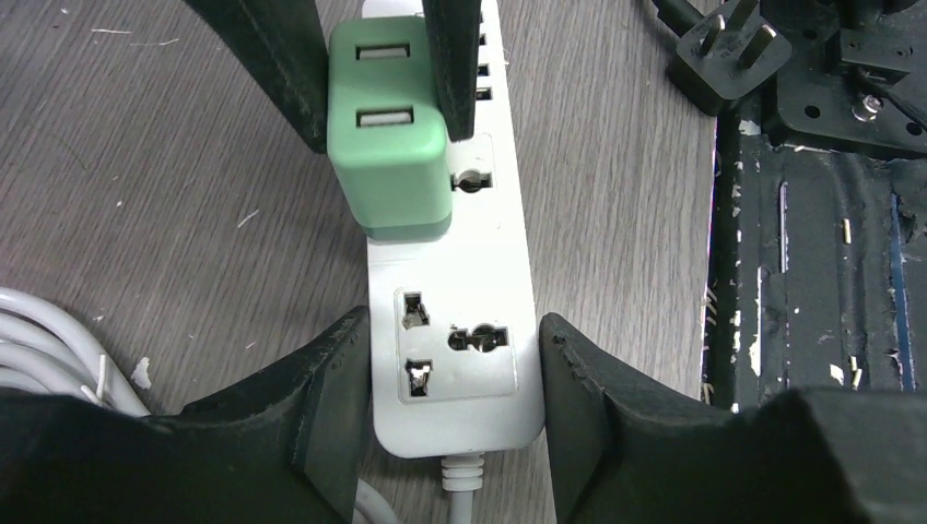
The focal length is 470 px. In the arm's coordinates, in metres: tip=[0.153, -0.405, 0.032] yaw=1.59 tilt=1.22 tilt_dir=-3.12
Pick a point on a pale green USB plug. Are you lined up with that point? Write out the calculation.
Pale green USB plug: pixel (387, 130)
Going straight down, the gripper lands at: (455, 321)
Offset right in the image: about -0.014 m
Offset up in the image: about 0.026 m
Image right, in the arm's axes = (cos(yaw), sin(yaw)) = (cos(1.59), sin(1.59)) = (-0.019, 1.000)
Image up, in the arm's axes = (-sin(yaw), cos(yaw)) = (-1.000, -0.019)
Move = offset right * image right + offset up * image up = -0.014 * (-0.019, 1.000) + 0.026 * (-1.000, -0.019) = (-0.026, -0.014) m
New position = tip + move = (0.153, -0.405) + (-0.026, -0.014) = (0.127, -0.419) m
Distance to move = sqrt((-0.026)^2 + (-0.014)^2) = 0.030 m
Lined up (within 0.02 m)? 0.030 >= 0.02, so no
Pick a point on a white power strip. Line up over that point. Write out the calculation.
White power strip: pixel (458, 395)
Going straight down, the gripper lands at: (455, 321)
Offset right in the image: about 0.001 m
Offset up in the image: about -0.024 m
Image right, in the arm's axes = (cos(yaw), sin(yaw)) = (cos(1.59), sin(1.59)) = (-0.019, 1.000)
Image up, in the arm's axes = (-sin(yaw), cos(yaw)) = (-1.000, -0.019)
Move = offset right * image right + offset up * image up = 0.001 * (-0.019, 1.000) + (-0.024) * (-1.000, -0.019) = (0.024, 0.001) m
New position = tip + move = (0.153, -0.405) + (0.024, 0.001) = (0.177, -0.404) m
Distance to move = sqrt(0.024^2 + 0.001^2) = 0.024 m
Lined up before the move (within 0.02 m)? 0.024 >= 0.02, so no
